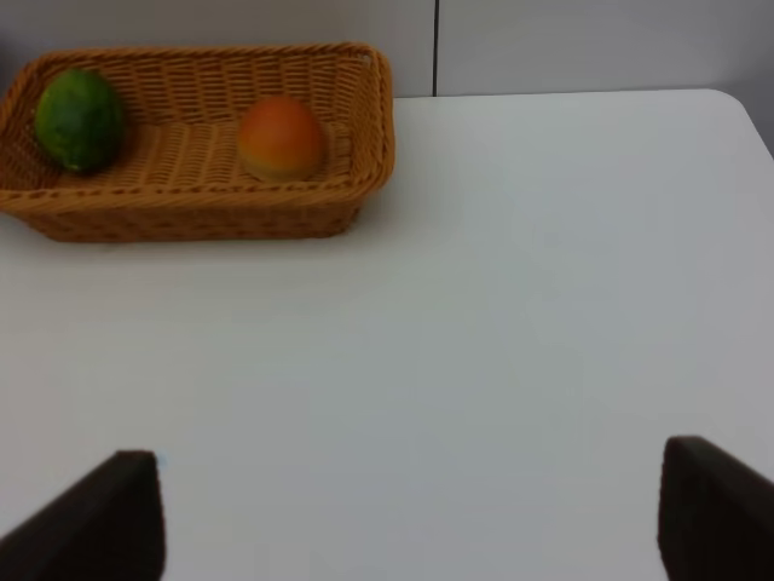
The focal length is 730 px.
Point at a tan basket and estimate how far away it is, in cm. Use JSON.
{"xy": [183, 212], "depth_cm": 50.4}
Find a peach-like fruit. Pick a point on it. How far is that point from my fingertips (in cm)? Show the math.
Where the fingertips would meet: at (414, 482), depth ≈ 12.0 cm
Peach-like fruit: at (281, 136), depth ≈ 54.1 cm
Ahead = object depth - fingertip depth = 54.1 - 12.0 = 42.1 cm
Right of the fingertips ≈ -8.2 cm
Down from the fingertips ≈ -14.8 cm
Straight-line distance = √(ahead² + right² + down²) = √(42.1² + (-8.2)² + (-14.8)²) = 45.4 cm
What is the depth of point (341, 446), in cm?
41.9
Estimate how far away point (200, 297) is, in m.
0.506
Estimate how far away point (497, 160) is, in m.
0.604
